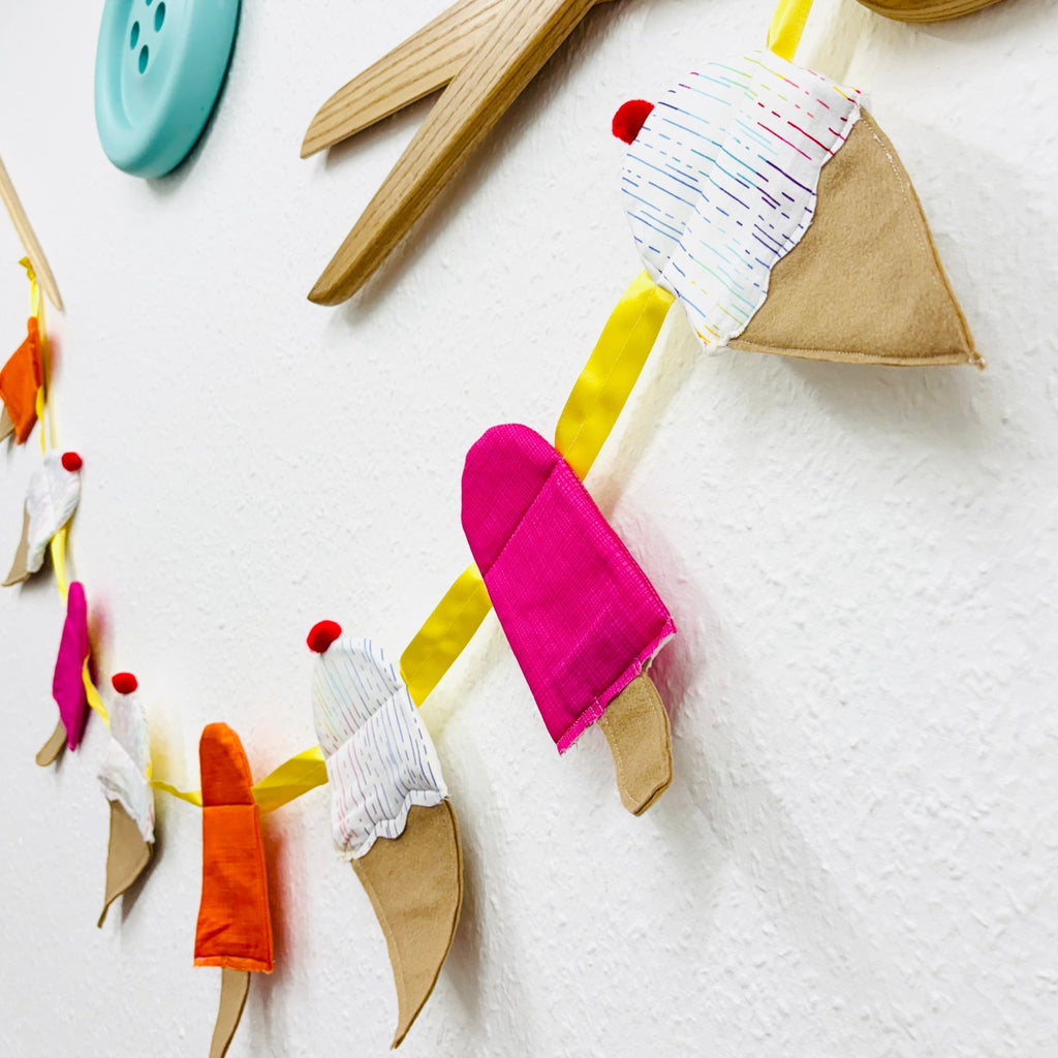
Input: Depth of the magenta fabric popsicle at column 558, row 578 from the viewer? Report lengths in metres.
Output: Approximately 0.488m.
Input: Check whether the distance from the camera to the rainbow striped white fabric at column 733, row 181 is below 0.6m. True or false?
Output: true
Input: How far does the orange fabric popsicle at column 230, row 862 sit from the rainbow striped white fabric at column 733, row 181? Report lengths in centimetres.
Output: It comes to 35.5cm.
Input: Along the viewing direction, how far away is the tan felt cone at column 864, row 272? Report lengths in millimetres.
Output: It's roughly 416mm from the lens.
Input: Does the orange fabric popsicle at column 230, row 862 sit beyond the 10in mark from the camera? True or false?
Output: true
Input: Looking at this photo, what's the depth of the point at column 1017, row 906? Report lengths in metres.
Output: Maybe 0.400m.
